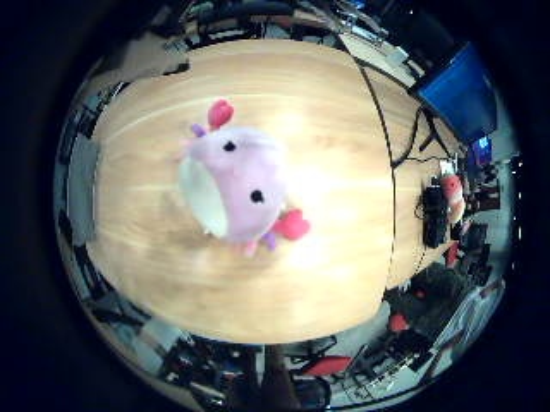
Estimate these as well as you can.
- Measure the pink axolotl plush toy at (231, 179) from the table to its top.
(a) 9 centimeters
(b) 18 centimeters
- a
